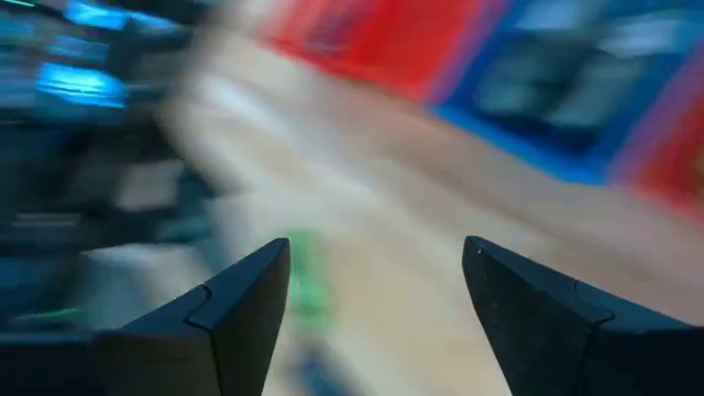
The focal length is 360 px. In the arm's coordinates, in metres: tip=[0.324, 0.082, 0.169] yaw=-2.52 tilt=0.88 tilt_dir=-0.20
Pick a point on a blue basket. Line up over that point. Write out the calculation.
Blue basket: at (580, 166)
Where the gripper would land: (530, 272)
Gap right in the image ≈ 0.042 m
Gap up in the image ≈ 0.055 m
Image right, in the arm's axes = (cos(yaw), sin(yaw)) = (cos(-2.52), sin(-2.52)) = (-0.813, -0.582)
Image up, in the arm's axes = (-sin(yaw), cos(yaw)) = (0.582, -0.813)
Move = gap right · image right + gap up · image up = 0.042 · (-0.813, -0.582) + 0.055 · (0.582, -0.813) = (-0.002, -0.069) m
Goal = tip + move = (0.324, 0.082) + (-0.002, -0.069) = (0.322, 0.013) m
Distance to move = √((-0.002)² + (-0.069)²) = 0.069 m
Lined up already (within 0.02 m)? 0.069 ≥ 0.02, so no
